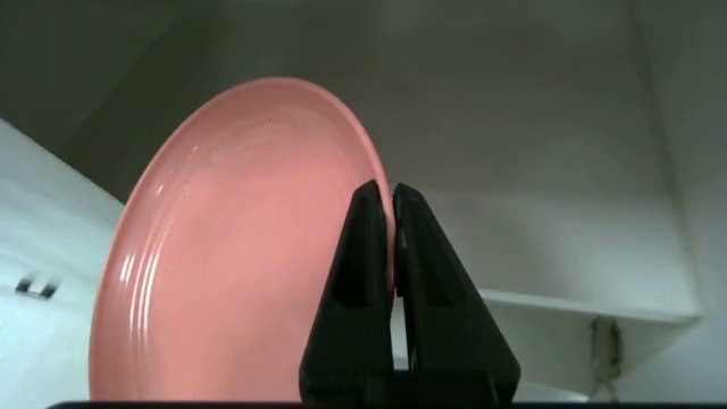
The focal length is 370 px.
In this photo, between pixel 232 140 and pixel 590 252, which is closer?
pixel 232 140

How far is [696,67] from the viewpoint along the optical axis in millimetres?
201

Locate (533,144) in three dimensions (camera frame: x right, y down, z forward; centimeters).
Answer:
(12.8, -4.7, 27.7)

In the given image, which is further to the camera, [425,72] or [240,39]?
[240,39]

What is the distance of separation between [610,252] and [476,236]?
0.08m

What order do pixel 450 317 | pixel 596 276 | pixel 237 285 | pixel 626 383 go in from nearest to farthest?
pixel 450 317, pixel 237 285, pixel 596 276, pixel 626 383

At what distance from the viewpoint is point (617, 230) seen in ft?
0.74

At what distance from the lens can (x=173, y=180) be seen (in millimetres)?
184

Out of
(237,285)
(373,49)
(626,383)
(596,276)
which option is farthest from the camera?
(373,49)

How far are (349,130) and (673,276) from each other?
205 mm

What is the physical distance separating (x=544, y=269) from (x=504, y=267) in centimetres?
2.3

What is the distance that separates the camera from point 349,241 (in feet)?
0.31

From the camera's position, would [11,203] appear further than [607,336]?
No

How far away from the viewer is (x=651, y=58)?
26.5 centimetres

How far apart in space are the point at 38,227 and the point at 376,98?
29.4 centimetres

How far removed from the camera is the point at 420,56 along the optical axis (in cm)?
37.2

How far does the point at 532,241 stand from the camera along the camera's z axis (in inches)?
9.49

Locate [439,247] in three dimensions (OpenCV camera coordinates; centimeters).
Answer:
(1.9, 1.0, 9.4)

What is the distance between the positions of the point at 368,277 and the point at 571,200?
0.21m

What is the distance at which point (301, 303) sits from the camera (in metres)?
0.14

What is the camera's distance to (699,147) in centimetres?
19.6

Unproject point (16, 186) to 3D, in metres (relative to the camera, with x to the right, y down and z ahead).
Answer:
(-0.208, -0.013, 0.217)

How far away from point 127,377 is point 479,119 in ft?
0.95
